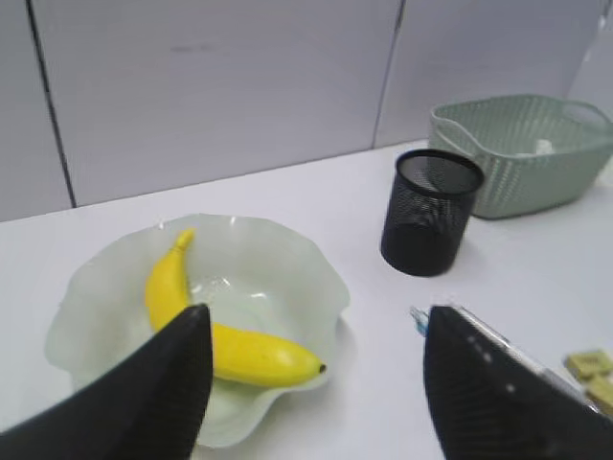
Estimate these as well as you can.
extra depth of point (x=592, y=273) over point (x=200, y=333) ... 37 cm.
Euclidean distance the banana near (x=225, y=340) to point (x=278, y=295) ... 9 cm.
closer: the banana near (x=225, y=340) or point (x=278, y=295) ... The banana near (x=225, y=340).
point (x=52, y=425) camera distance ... 7 cm.
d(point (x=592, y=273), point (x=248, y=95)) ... 41 cm.
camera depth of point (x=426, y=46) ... 63 cm.
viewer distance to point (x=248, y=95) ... 55 cm.
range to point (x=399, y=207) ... 43 cm.
